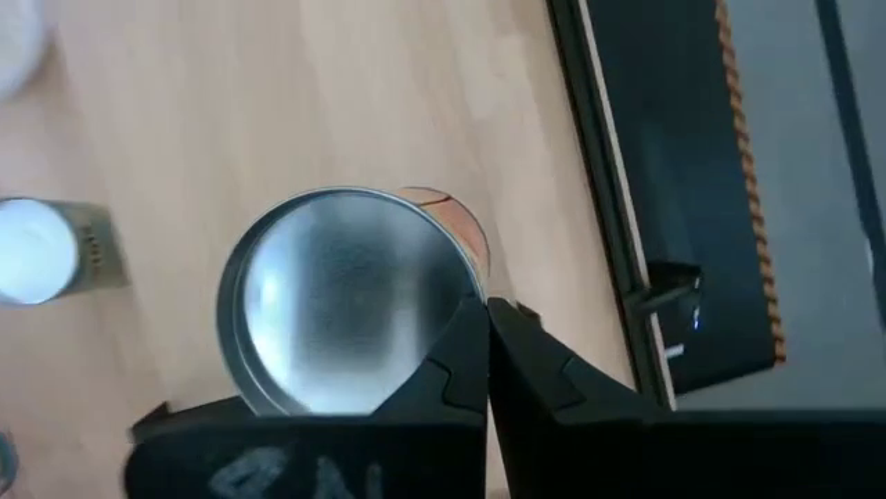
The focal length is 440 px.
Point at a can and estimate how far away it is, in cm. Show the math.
Position in the image: (60, 254)
Endpoints: (63, 201), (63, 294)
Size in pixels = 294 − 201 = 93 px
Real size ≈ 5.8 cm
Depth = focal length × real size / size in pixels = 440 × 5.8 / 93 = 27.4 cm
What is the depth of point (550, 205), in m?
0.411
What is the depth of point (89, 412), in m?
0.367
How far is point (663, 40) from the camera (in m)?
1.227
